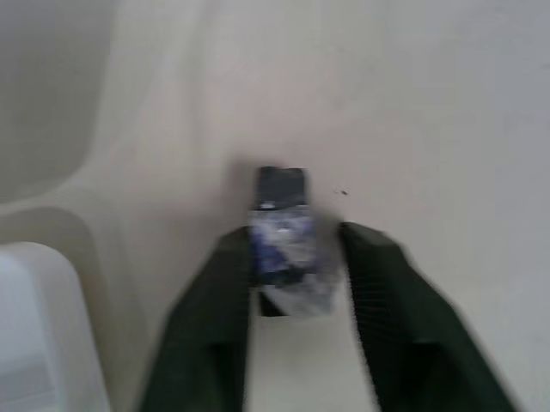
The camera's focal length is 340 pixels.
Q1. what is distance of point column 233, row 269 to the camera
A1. About 3 in

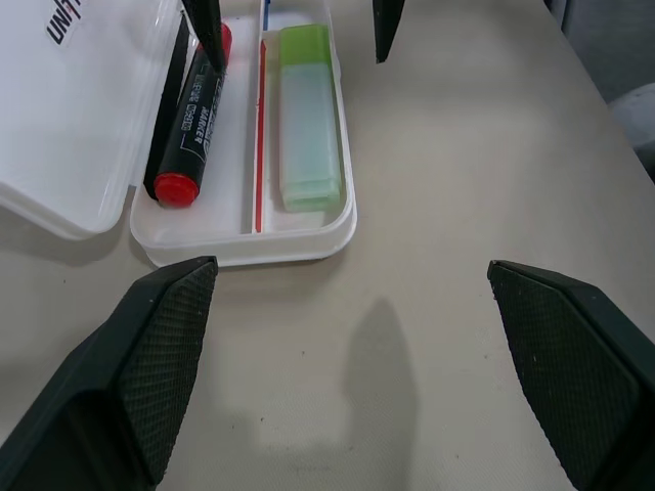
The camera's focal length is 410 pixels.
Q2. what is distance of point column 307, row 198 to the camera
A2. About 6 in

